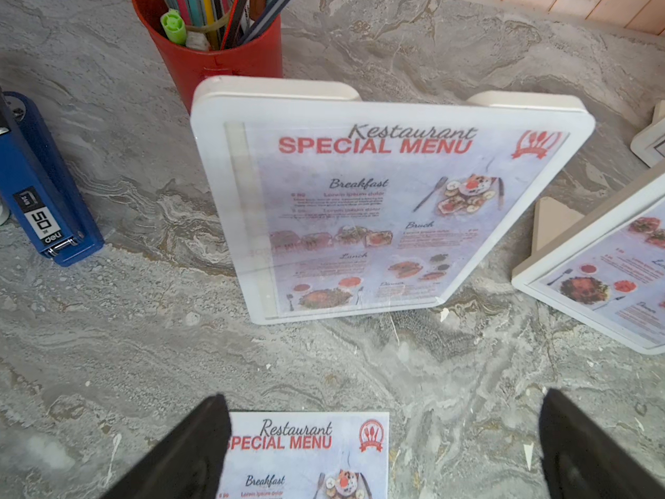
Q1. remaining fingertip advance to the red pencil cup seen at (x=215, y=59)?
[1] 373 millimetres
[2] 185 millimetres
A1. 2

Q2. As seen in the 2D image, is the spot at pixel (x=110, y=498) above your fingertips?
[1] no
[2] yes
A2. 1

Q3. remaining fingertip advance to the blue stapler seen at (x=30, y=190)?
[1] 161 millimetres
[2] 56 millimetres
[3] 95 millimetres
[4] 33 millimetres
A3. 1

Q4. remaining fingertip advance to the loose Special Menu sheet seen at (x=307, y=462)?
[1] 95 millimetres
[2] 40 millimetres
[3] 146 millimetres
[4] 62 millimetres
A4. 1

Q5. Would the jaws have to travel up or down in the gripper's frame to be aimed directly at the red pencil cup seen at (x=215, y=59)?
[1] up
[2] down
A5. 1

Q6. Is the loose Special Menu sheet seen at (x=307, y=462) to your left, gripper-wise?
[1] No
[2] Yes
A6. 2

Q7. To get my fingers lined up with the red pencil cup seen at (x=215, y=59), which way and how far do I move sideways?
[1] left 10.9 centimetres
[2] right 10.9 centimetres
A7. 1

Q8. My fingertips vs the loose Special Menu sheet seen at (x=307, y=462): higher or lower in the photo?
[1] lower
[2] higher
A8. 2

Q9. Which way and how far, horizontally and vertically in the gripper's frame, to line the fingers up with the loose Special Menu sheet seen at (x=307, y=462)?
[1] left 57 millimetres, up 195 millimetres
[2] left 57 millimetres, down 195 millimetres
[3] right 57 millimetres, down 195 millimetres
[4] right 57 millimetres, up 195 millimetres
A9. 2

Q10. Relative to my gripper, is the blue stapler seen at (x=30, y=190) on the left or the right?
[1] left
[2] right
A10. 1

